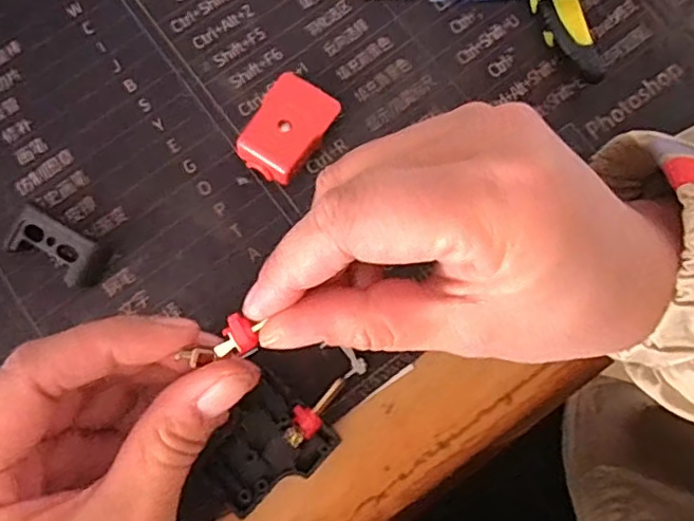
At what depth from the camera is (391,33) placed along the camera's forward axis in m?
0.260

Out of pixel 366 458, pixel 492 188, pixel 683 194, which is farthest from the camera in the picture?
pixel 366 458

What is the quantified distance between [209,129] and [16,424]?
141 millimetres

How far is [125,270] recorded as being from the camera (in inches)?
9.75

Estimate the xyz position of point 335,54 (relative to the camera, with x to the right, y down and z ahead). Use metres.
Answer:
(-0.005, -0.089, 0.260)

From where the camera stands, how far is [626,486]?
34.4cm

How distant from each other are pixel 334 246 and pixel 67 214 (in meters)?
0.148

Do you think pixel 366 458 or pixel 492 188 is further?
pixel 366 458

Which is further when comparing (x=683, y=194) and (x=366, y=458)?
(x=366, y=458)

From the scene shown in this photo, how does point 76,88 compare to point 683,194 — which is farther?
point 76,88

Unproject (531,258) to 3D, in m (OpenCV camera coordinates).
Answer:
(0.044, -0.001, 0.149)

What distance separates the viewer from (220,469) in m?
0.230

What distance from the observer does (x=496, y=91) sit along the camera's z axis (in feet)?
0.844

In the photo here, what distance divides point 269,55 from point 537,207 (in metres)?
0.159

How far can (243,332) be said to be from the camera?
0.581 ft

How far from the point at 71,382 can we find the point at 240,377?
0.147ft

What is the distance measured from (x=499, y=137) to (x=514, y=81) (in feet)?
0.380

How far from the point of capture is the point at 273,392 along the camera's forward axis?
0.777 feet

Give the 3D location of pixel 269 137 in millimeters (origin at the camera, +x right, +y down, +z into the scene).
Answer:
(-31, -49, 244)

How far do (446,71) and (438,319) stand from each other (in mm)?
128

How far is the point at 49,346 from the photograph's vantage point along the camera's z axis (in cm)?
16.4

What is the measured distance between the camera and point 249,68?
260 millimetres

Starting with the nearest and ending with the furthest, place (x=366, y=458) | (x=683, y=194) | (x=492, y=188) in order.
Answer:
(x=492, y=188) → (x=683, y=194) → (x=366, y=458)
